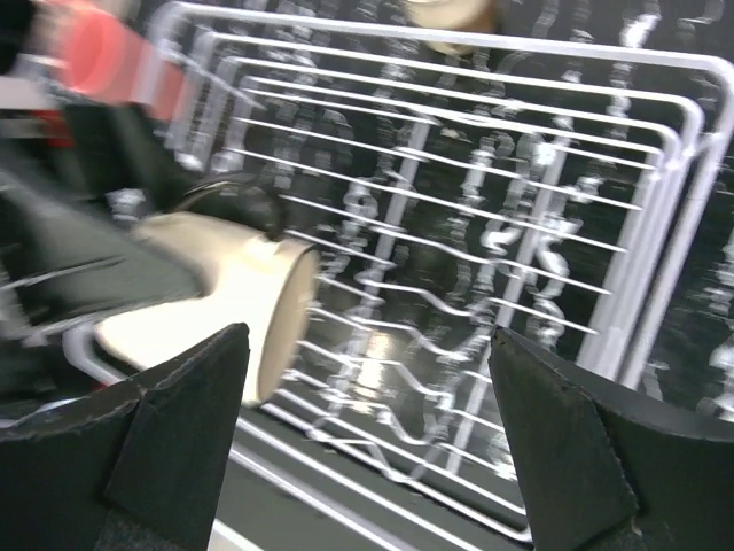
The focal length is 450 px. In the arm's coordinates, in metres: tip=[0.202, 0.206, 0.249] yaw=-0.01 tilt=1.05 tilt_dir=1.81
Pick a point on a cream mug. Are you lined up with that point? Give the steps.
Cream mug: at (258, 280)
Spot straight below the gripper: (487, 336)
Offset right in the image ≈ -0.065 m
Offset up in the image ≈ 0.026 m
Image right, in the arm's axes = (cos(yaw), sin(yaw)) = (cos(-0.01), sin(-0.01)) = (1.000, -0.010)
Image up, in the arm's axes = (-sin(yaw), cos(yaw)) = (0.010, 1.000)
Move = offset right · image right + offset up · image up = -0.065 · (1.000, -0.010) + 0.026 · (0.010, 1.000) = (-0.065, 0.027) m
Goal = tip + move = (0.202, 0.206) + (-0.065, 0.027) = (0.137, 0.233) m
Distance to move = √((-0.065)² + 0.027²) = 0.070 m
Lined up (within 0.02 m)? 0.070 ≥ 0.02, so no
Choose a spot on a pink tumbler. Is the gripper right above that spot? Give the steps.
Pink tumbler: at (103, 54)
Spot straight below the gripper: (487, 336)
Offset right in the image ≈ -0.327 m
Offset up in the image ≈ 0.270 m
Image right, in the arm's axes = (cos(yaw), sin(yaw)) = (cos(-0.01), sin(-0.01)) = (1.000, -0.010)
Image up, in the arm's axes = (-sin(yaw), cos(yaw)) = (0.010, 1.000)
Move = offset right · image right + offset up · image up = -0.327 · (1.000, -0.010) + 0.270 · (0.010, 1.000) = (-0.324, 0.273) m
Goal = tip + move = (0.202, 0.206) + (-0.324, 0.273) = (-0.122, 0.479) m
Distance to move = √((-0.324)² + 0.273²) = 0.424 m
Lined up (within 0.02 m)? 0.424 ≥ 0.02, so no
